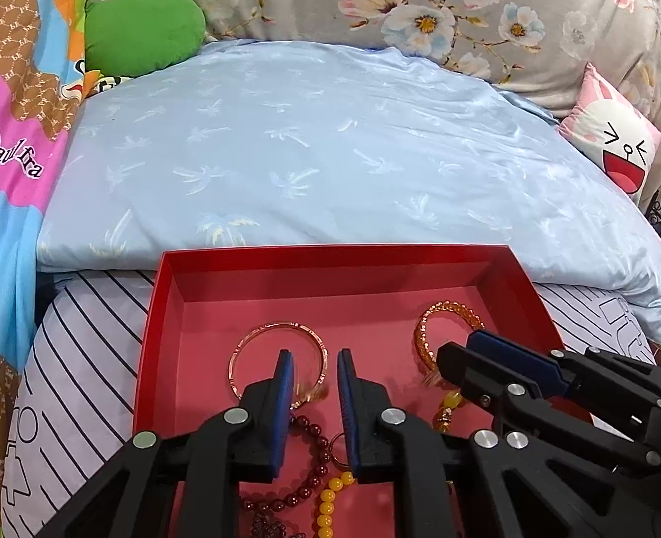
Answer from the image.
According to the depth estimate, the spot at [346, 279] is 198 mm from the camera.
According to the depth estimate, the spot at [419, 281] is 213 mm from the camera.
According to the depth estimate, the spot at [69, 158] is 228 mm from the camera.
